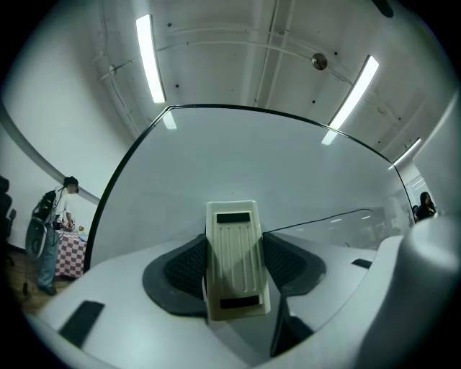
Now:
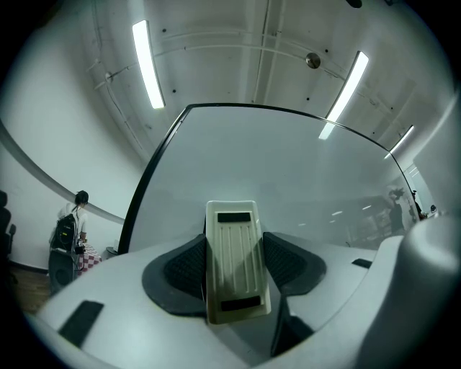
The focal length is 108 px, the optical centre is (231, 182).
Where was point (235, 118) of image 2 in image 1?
[205, 120]
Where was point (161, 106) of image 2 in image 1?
[162, 100]
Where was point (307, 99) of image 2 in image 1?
[313, 101]
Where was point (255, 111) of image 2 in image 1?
[232, 112]
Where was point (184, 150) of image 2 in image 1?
[144, 156]
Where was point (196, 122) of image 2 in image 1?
[166, 125]
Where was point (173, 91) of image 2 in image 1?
[176, 86]
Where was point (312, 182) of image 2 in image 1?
[271, 204]
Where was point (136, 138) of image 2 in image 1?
[137, 131]
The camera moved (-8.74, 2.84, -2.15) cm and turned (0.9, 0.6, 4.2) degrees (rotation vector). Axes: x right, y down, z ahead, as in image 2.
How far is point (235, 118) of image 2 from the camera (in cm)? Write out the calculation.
Match in image 1: (205, 120)
Lens distortion: too large to triangulate
Depth: about 26.5 cm
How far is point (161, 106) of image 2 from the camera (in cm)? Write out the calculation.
Match in image 1: (162, 100)
Lens distortion: too large to triangulate
Depth: about 117.9 cm
